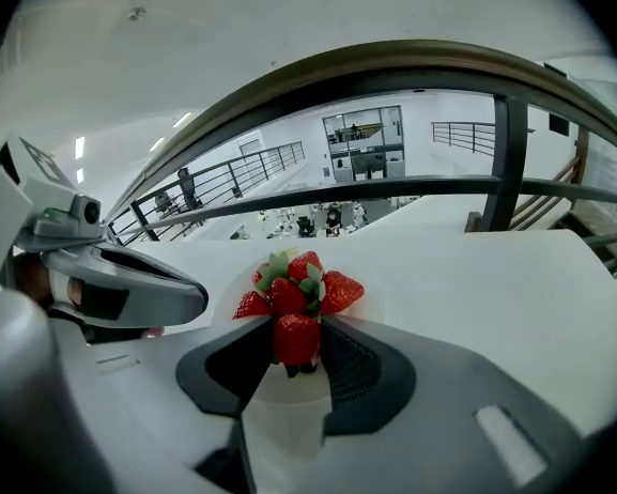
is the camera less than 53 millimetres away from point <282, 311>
No.
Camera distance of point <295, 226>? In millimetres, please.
Approx. 5293 millimetres.
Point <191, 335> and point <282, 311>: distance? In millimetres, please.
Approx. 68 millimetres.
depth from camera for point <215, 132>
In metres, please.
Approx. 0.246 metres.
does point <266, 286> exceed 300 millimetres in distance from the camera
No.
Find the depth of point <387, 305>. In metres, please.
Approx. 0.132 metres.
